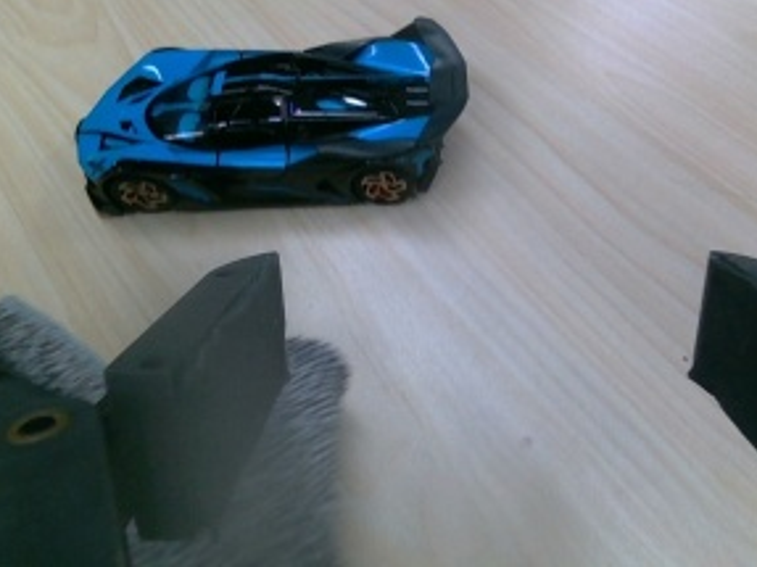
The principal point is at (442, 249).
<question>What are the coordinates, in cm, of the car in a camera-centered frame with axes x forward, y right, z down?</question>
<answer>20.1, -7.7, -4.3</answer>
